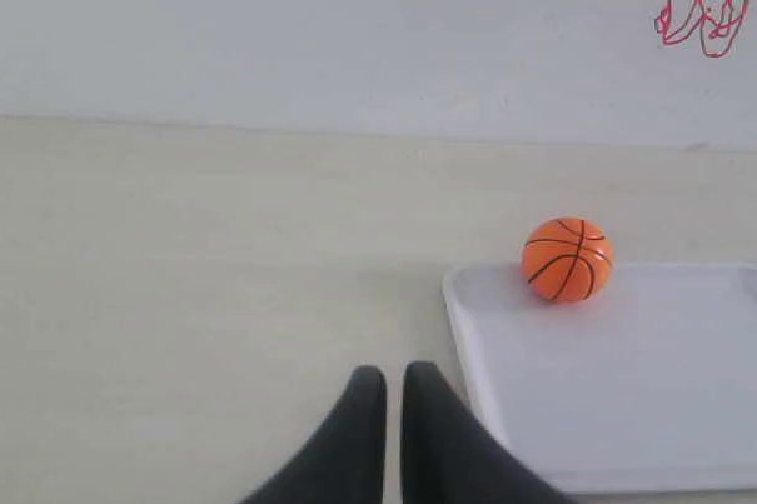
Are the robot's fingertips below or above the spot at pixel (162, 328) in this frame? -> below
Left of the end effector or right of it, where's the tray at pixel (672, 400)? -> right
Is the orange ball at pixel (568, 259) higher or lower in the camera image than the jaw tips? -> higher
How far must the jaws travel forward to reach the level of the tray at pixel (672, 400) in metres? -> approx. 0.219 m
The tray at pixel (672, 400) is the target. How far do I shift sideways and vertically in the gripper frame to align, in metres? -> 0.164 m to the right, then 0.130 m down
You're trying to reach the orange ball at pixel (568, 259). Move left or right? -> right
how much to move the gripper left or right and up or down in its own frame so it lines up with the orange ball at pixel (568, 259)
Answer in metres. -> 0.114 m to the right, then 0.063 m down
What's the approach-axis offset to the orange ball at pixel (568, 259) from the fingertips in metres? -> approx. 0.285 m
